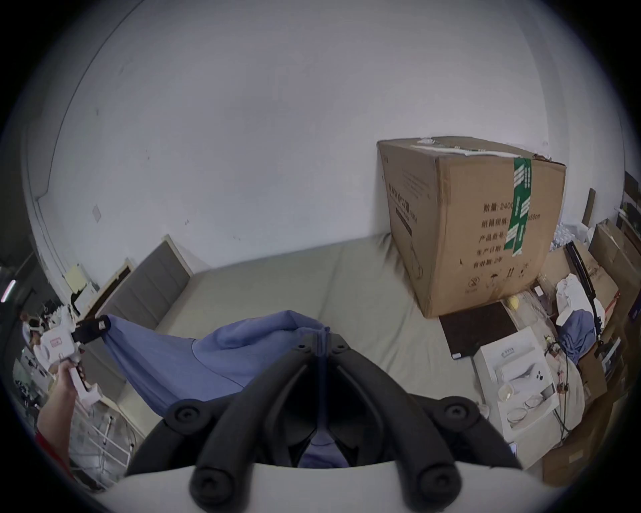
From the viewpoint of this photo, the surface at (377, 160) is 84.2 centimeters away.
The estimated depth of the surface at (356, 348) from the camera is 54.6 centimeters.
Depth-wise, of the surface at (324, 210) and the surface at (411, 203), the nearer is the surface at (411, 203).
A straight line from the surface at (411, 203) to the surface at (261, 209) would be 79.6 centimeters long.
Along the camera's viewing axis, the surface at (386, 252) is 90.2 centimeters out.
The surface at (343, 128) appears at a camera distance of 76.4 centimeters.
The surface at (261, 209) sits 102.7 centimeters from the camera.
